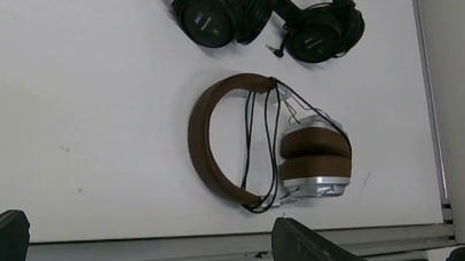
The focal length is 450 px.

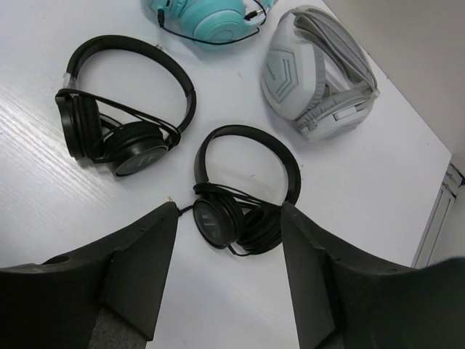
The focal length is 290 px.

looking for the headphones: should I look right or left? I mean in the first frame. right
